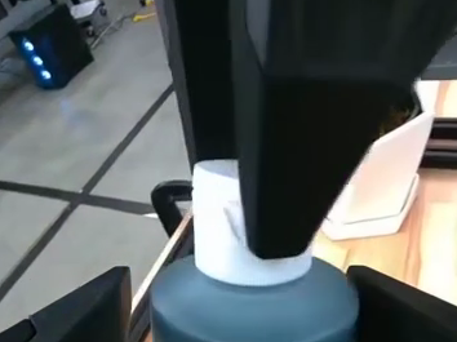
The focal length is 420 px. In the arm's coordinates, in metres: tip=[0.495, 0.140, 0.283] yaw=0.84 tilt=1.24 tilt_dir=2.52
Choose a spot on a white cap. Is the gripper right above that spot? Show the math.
White cap: pixel (227, 262)
Where the gripper would land: (245, 287)
Offset right in the picture: about 0.001 m
Offset up in the picture: about -0.010 m, ignoring height (the point only appears above the landing spot because of the viewpoint)
Picture right, in the arm's axes = (cos(yaw), sin(yaw)) = (cos(0.84), sin(0.84)) = (0.667, 0.745)
Picture up, in the arm's axes = (-sin(yaw), cos(yaw)) = (-0.745, 0.667)
Move = offset right * picture right + offset up * picture up = 0.001 * (0.667, 0.745) + (-0.010) * (-0.745, 0.667) = (0.008, -0.006) m
Target = tip + move = (0.495, 0.140) + (0.008, -0.006) = (0.503, 0.134) m
Distance to move = sqrt(0.008^2 + (-0.006)^2) = 0.010 m
Lined up (within 0.02 m)? 0.010 < 0.02, so yes
